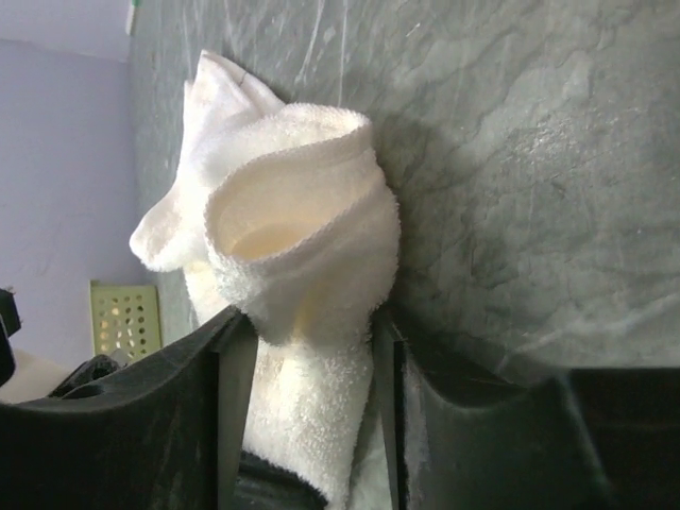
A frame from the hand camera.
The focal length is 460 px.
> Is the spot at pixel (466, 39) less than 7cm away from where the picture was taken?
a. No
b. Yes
a.
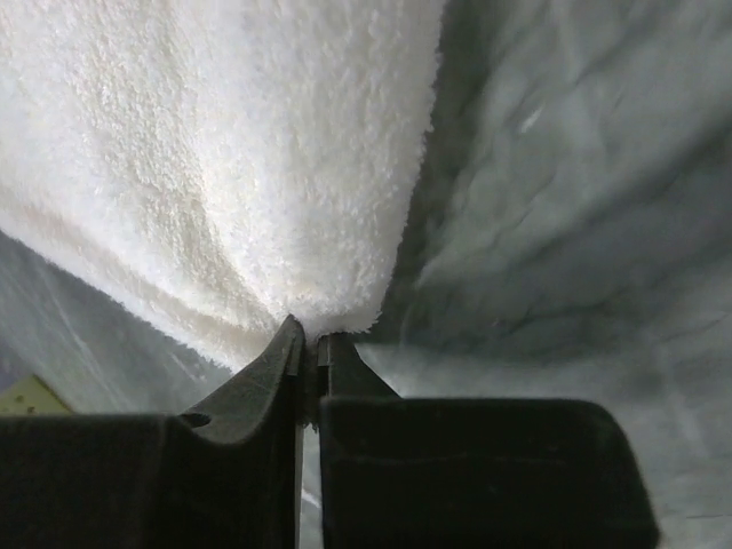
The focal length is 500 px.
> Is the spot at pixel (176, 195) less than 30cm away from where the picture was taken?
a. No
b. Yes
b.
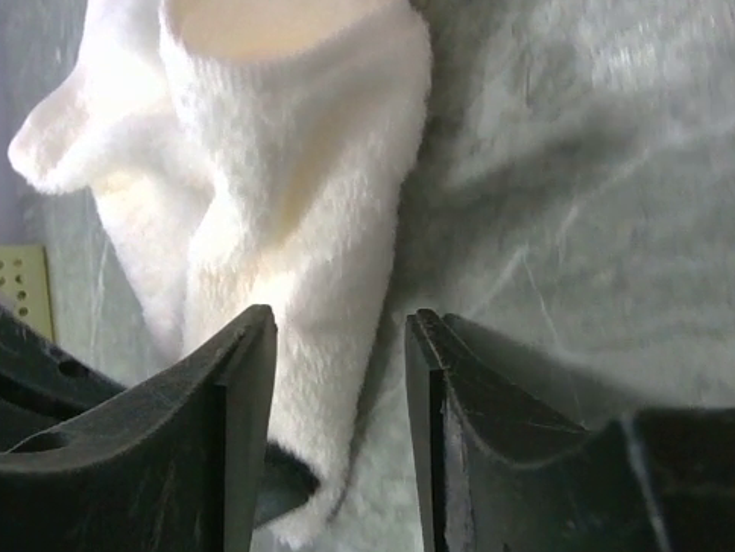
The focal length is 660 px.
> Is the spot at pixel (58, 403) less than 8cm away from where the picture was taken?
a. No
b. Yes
a.
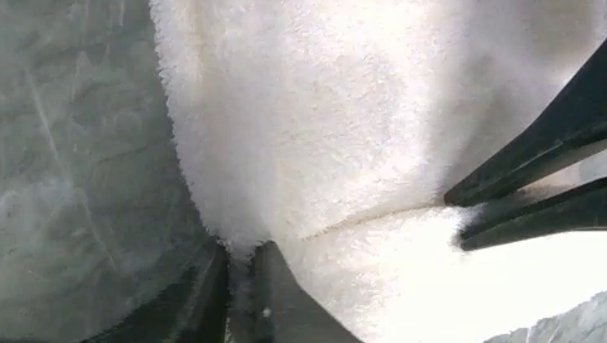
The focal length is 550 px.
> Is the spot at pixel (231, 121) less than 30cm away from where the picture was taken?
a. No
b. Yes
b.
